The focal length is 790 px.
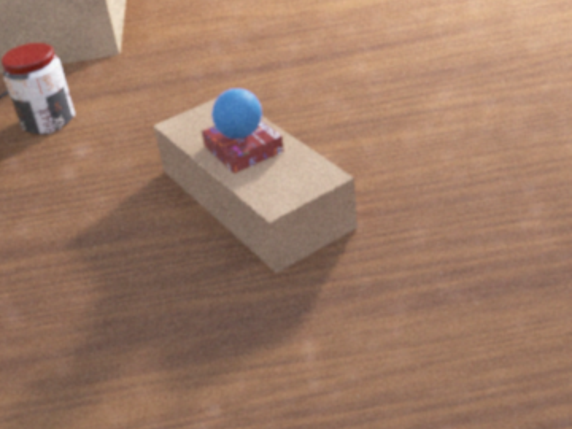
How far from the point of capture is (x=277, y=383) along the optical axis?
0.737 m

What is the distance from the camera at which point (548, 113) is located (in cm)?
104.0

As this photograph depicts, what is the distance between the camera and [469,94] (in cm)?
109.6

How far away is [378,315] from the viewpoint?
0.791m

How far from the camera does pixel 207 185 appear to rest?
911mm

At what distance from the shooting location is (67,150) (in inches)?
42.79

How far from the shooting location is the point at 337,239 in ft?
2.906

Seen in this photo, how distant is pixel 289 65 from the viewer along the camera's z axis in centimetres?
121.4
